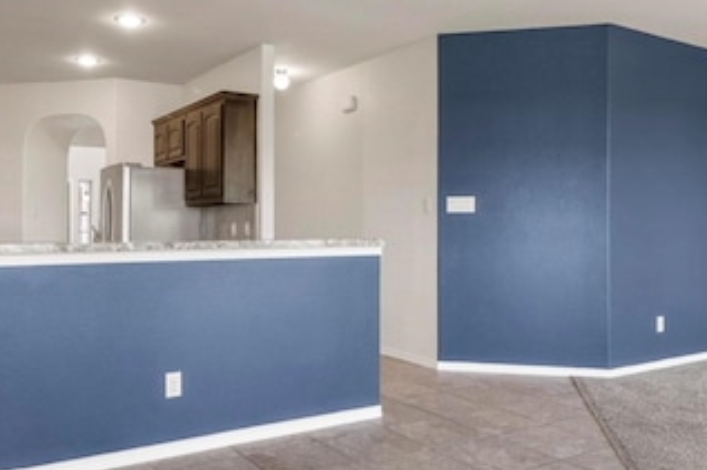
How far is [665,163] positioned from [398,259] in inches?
85.4

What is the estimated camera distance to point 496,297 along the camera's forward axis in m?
5.00

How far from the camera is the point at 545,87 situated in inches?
194

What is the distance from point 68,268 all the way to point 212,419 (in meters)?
1.02

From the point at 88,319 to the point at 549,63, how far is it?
3649mm

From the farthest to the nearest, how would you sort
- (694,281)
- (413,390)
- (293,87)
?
(293,87) → (694,281) → (413,390)

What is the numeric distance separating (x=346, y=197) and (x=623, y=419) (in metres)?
3.09

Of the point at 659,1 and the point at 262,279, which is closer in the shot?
the point at 262,279

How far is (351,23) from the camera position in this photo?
4.77 metres

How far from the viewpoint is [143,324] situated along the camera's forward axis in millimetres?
3072

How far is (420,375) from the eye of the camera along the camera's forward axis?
16.1 feet

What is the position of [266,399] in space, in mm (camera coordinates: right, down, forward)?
(-455, 855, 3456)

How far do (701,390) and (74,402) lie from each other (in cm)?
385

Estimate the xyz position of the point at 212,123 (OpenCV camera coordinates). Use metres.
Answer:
(-1.18, -0.93, 5.55)

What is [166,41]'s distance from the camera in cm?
513

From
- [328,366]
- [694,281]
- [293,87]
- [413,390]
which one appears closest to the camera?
[328,366]

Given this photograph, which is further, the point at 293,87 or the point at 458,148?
the point at 293,87

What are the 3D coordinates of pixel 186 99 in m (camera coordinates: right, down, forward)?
(-1.69, -1.36, 6.67)

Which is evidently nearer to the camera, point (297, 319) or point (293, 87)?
point (297, 319)

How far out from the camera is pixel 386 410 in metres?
3.95

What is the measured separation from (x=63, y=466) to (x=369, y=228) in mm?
3379

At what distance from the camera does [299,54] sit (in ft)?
18.5

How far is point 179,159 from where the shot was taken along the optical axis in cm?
611
